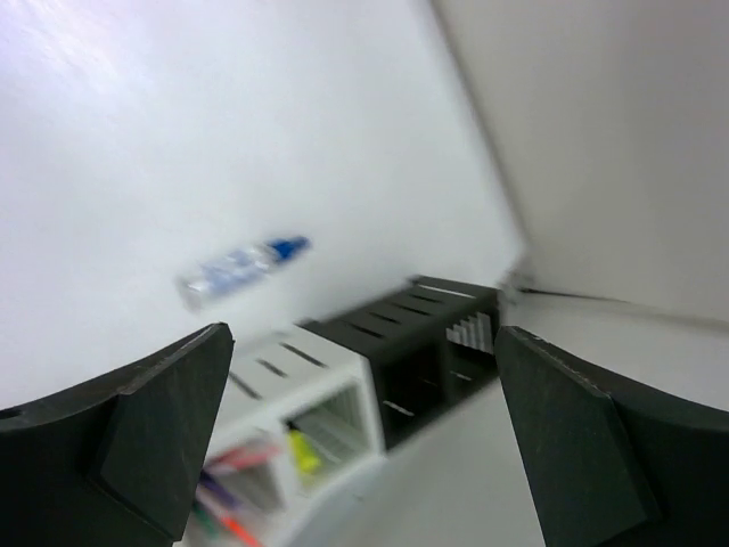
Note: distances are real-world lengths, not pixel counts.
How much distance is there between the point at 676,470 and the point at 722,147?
524 millimetres

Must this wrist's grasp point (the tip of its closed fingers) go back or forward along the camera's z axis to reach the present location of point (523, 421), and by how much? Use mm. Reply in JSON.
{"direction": "back", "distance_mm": 28}

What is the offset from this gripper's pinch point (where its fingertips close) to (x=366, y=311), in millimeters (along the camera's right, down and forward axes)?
(6, 23, 350)

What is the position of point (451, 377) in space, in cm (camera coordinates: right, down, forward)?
(9.7, 11.3, 47.7)

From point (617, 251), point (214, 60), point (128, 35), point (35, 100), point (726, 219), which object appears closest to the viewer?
point (35, 100)

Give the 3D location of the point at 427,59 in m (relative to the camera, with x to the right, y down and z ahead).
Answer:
(0.085, -0.267, 0.564)

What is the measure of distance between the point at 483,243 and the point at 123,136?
0.49 m

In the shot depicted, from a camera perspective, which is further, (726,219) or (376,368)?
(726,219)

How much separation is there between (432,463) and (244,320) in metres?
0.36

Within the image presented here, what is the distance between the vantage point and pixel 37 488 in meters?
0.06

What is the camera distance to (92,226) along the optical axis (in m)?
0.37

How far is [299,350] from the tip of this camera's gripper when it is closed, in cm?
28.2

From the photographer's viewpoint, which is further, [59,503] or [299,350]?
[299,350]

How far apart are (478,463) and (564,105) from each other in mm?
473

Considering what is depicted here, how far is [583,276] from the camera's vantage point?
2.270 ft

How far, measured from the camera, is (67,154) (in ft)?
1.15

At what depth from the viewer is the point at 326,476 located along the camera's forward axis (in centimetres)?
38.5

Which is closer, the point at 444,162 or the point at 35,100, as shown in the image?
the point at 35,100

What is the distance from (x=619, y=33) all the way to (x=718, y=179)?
0.610 feet

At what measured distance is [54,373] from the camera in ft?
1.20

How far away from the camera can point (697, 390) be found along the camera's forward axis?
54.4 centimetres

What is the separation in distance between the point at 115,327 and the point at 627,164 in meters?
0.57

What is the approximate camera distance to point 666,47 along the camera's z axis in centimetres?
42.2

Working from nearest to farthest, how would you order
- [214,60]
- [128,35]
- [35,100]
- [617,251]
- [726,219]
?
[35,100] < [128,35] < [214,60] < [726,219] < [617,251]

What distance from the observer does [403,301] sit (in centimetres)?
50.9

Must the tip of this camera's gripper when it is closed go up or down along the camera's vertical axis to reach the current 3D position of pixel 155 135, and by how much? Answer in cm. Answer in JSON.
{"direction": "up", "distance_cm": 14.0}

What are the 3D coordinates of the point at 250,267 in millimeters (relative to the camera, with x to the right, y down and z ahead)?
(-107, -4, 435)
